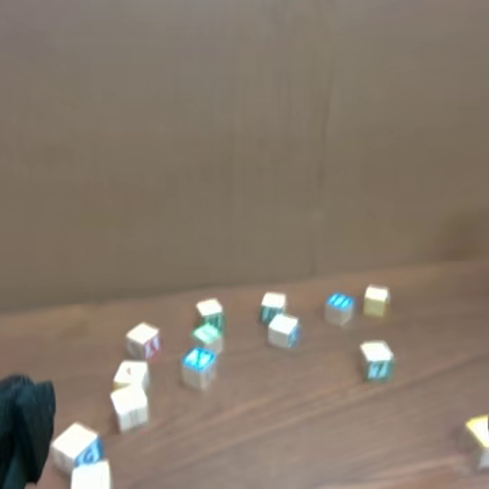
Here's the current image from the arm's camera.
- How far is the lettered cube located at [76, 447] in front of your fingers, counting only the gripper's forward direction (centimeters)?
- ~20.6 cm
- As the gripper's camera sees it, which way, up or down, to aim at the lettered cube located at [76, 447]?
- down
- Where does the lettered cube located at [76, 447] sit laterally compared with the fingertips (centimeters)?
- left 16.1 cm
